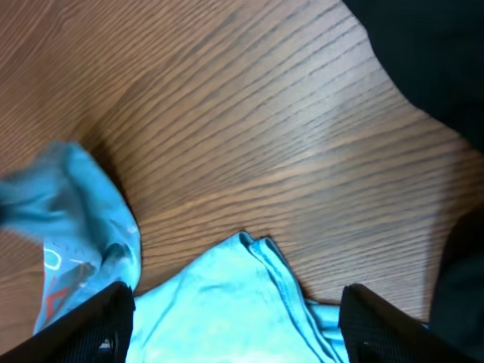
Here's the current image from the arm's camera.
how far to the dark garment at (x=468, y=51) from the fingertips
Give it in centimetres. Answer: Roughly 18.6 cm.
